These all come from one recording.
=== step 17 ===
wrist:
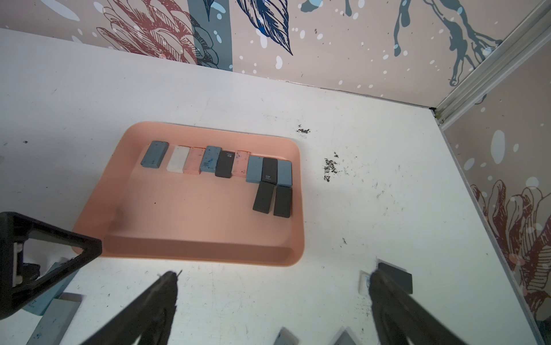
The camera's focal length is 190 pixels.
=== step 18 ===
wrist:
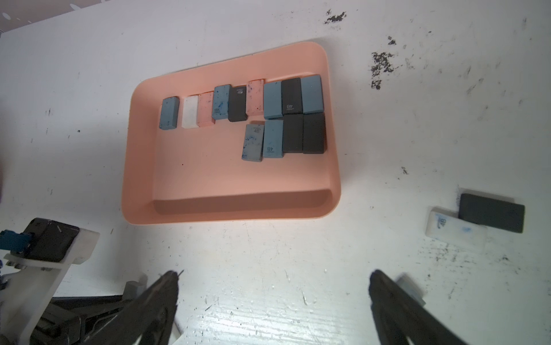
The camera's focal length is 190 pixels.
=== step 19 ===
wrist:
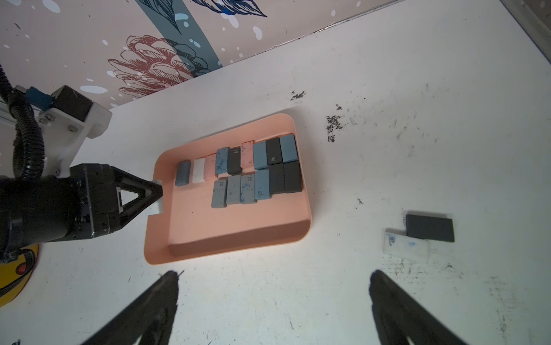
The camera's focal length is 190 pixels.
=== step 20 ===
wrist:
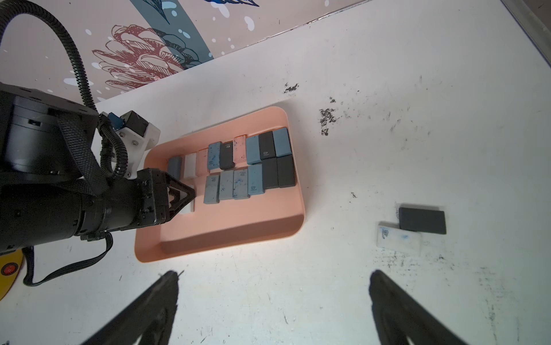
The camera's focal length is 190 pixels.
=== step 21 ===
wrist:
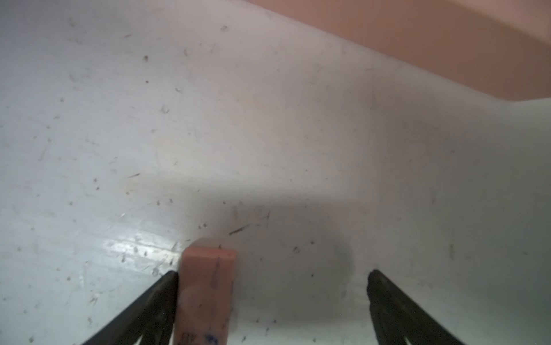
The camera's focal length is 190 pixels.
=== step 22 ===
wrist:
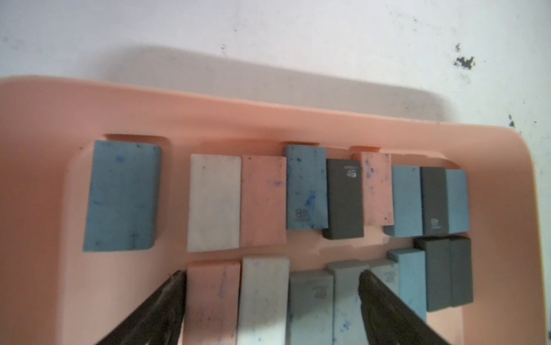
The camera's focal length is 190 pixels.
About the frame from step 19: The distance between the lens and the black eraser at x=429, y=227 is 22.9 cm.
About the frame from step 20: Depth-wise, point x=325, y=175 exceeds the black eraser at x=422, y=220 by 5.9 cm.
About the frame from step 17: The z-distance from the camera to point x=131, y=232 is 26.1 cm.
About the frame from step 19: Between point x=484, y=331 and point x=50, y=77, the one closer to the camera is point x=484, y=331.
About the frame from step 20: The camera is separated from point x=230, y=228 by 30.5 cm.
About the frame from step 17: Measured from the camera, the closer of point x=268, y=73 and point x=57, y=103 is point x=57, y=103.
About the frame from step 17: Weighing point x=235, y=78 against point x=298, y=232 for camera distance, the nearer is point x=298, y=232.
